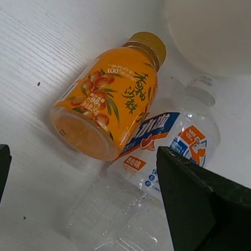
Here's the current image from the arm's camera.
With the gripper as reference, the white-blue-red label bottle located at (167, 138) sits to the right.
With the gripper as reference, the orange bottle located at (109, 102) sits to the right.
Moving straight along its axis, the tool tip reaches the level of the orange bottle located at (109, 102) after five centimetres.
The white-blue-red label bottle located at (167, 138) sits twenty-two centimetres from the camera.
